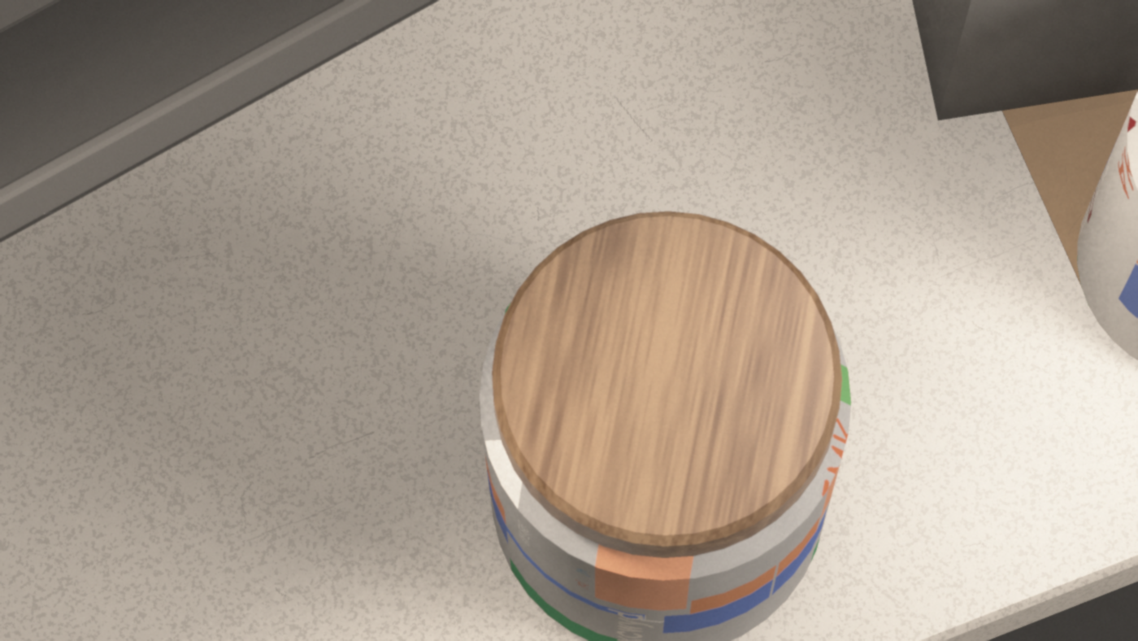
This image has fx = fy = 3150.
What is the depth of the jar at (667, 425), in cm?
71.9
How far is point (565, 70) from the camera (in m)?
0.846
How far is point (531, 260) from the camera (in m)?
0.829
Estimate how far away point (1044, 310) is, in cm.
82.4
